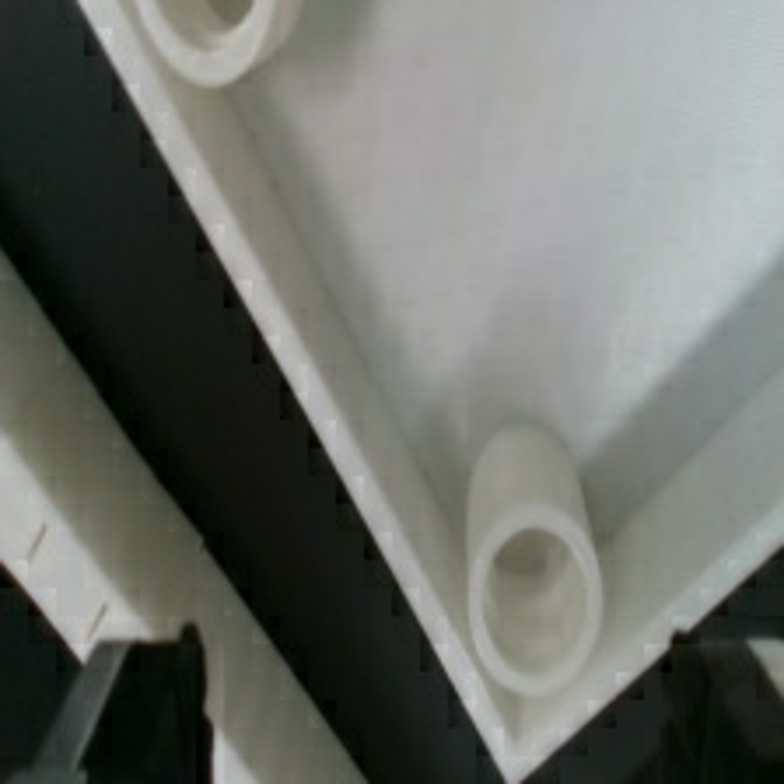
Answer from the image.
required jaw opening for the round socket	31 millimeters
